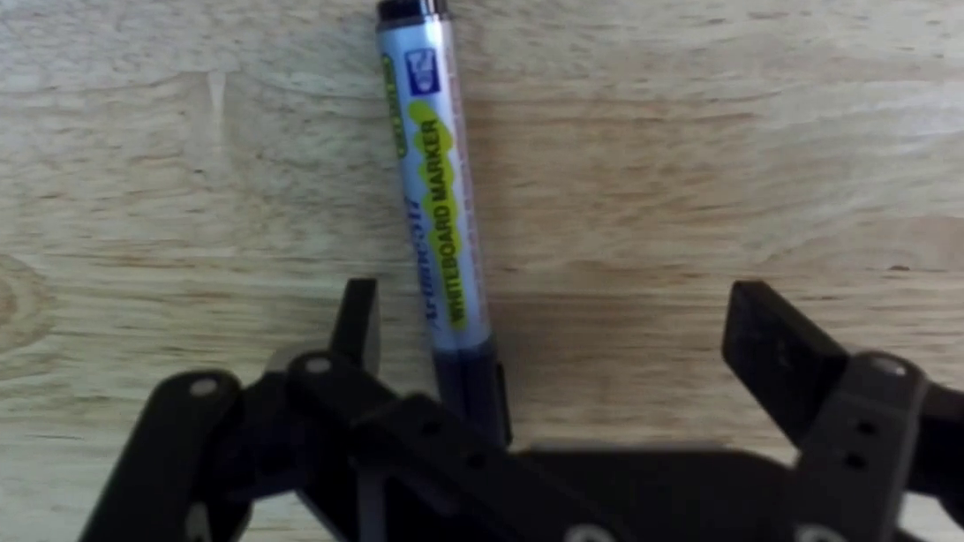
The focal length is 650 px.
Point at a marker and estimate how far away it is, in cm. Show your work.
Location: (414, 28)
Edges: (409, 226), (473, 216)
Size in pixels = √((473 - 409)² + (226 - 216)²) = 65 px
True size ≈ 1.6 cm
Depth = focal length × true size / size in pixels = 650 × 1.6 / 65 = 16.0 cm
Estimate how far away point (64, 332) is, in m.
0.19
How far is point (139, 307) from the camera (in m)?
0.19
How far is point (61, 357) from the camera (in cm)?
19.5
